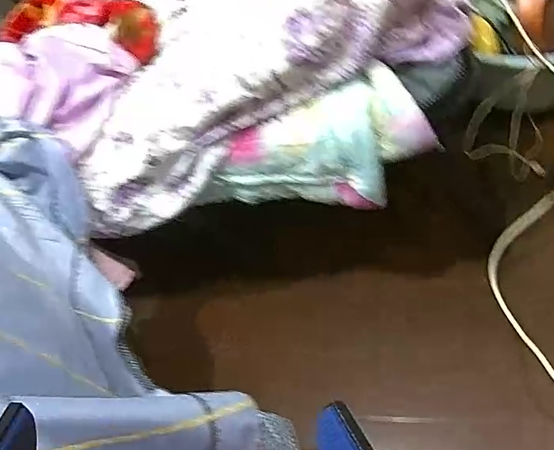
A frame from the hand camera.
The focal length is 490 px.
- Measure the straight-line distance from point (211,243) to point (201,159). [inches]
- Estimated: 14.5 inches.
- In three-dimensional space, how far apart are point (211,301) and point (137,166) (inches)?
- About 12.9 inches.
- delta depth point (211,301) vs point (245,5) (inches)?
- Depth difference is 11.6 inches.
- Which of point (307,47) or point (507,301) is the shorter distance from the camera?
- Point (307,47) is closest.
- Of the two, point (201,159) and point (211,243), which is closest to the camera?
- That's point (201,159).
- How far away from the viewer does point (137,166) sit (inches)?
- The depth is 23.6 inches.
- Please compute the straight-line distance between point (507,301) and point (245,5). [inches]
- Around 20.1 inches.
